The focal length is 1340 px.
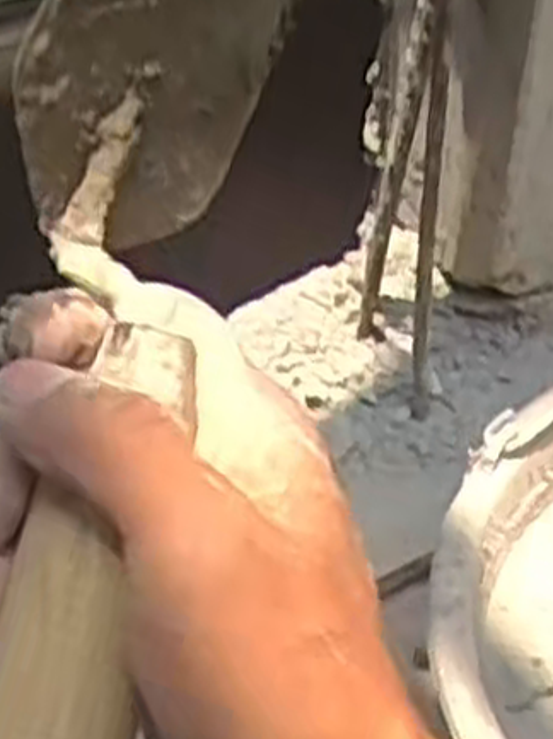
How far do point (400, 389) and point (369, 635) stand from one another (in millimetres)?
427

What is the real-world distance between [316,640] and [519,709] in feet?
0.838

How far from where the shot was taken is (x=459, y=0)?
0.532 m

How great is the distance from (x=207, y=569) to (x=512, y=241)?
41.4 centimetres

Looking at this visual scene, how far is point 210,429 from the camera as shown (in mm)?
276

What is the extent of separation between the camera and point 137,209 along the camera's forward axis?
0.320 m

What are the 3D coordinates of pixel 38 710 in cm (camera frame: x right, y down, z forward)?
(-4.6, 6.6, 25.8)

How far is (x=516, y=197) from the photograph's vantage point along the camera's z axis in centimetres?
60.3

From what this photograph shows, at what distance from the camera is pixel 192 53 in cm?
31.0

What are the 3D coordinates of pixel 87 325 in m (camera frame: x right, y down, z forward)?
(-0.040, -0.009, 0.287)

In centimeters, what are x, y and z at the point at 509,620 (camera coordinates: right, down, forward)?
(9.1, 9.8, 51.3)

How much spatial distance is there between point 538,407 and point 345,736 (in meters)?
0.287

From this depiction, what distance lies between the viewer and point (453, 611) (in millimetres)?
459

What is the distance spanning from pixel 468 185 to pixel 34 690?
410 millimetres

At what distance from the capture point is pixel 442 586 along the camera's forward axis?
46.5 centimetres

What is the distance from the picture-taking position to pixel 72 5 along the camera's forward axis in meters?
0.272

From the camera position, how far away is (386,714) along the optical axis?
0.249 metres

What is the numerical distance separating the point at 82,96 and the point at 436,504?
40.6 cm
